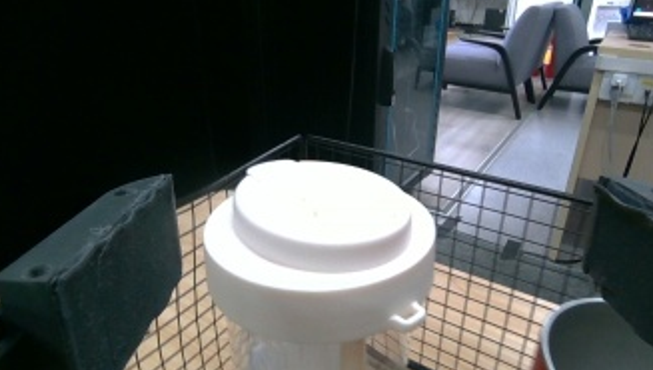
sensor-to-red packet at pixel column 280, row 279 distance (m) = Can't see any red packet
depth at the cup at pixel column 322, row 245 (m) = 0.13
